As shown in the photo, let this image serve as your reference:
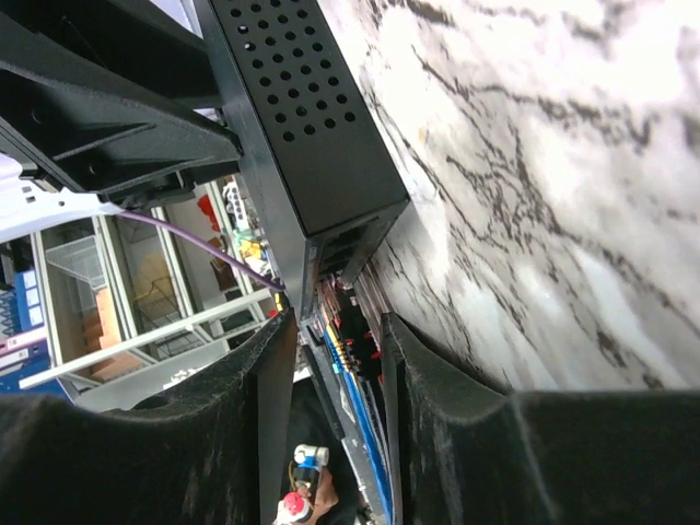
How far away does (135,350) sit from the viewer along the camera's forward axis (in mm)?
2186

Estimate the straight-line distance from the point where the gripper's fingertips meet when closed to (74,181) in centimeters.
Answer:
13.8

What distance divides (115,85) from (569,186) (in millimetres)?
173

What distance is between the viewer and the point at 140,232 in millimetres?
2490

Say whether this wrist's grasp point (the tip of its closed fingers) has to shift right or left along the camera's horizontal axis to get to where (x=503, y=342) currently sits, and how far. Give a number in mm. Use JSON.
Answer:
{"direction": "right", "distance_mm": 34}

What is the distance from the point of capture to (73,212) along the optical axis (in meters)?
0.430

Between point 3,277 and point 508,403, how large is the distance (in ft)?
9.683

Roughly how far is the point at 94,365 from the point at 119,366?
0.158 m

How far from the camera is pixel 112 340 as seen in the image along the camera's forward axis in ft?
7.135

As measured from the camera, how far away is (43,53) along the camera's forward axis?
6.01 inches

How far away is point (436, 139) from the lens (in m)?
0.075

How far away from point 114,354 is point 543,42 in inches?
96.73

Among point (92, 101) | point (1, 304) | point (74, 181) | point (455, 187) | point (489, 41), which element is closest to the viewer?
point (489, 41)

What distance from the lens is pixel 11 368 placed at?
2.181 meters

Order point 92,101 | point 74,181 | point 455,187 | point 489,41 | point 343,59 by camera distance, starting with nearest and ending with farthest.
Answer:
point 489,41 → point 455,187 → point 343,59 → point 92,101 → point 74,181

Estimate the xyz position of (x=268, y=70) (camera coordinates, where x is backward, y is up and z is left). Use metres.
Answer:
(-0.096, 0.044, 0.019)

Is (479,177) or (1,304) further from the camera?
(1,304)

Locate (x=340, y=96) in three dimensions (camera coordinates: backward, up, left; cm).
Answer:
(-9.8, 3.9, 0.3)

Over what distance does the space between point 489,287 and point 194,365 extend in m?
2.738

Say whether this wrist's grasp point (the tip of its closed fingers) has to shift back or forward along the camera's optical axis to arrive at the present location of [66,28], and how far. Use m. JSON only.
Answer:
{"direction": "forward", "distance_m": 0.038}

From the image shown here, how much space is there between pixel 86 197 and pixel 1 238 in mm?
97

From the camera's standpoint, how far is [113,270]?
2.282 meters

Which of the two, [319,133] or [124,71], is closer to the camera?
[319,133]

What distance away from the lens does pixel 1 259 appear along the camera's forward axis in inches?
90.96

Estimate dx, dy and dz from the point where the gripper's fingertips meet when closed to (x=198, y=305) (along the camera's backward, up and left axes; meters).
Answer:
(-2.230, -0.204, 0.856)

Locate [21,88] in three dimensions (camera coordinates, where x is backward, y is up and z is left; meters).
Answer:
(-0.161, 0.068, 0.127)

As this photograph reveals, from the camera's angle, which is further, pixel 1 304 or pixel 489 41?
pixel 1 304
